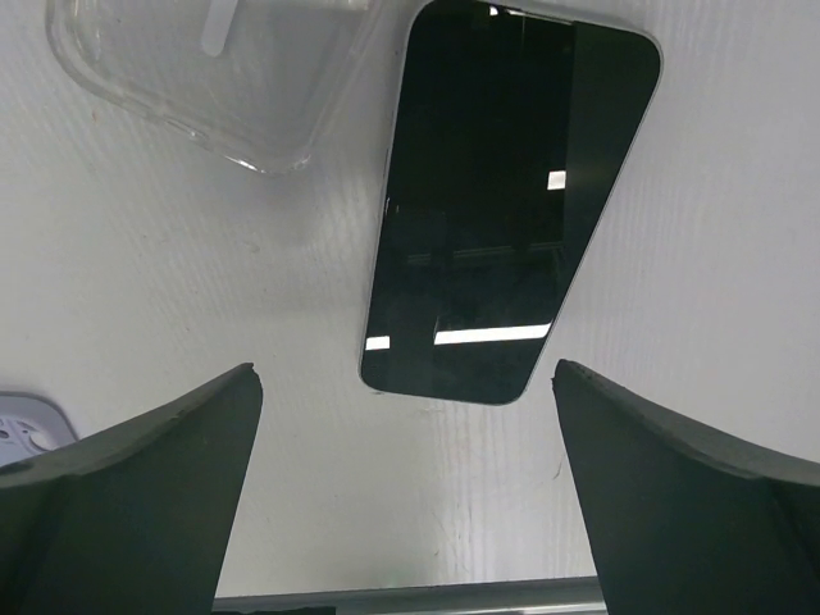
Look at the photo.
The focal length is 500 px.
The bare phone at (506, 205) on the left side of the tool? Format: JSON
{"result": false}
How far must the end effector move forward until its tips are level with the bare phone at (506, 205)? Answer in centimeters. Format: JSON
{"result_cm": 5.0}
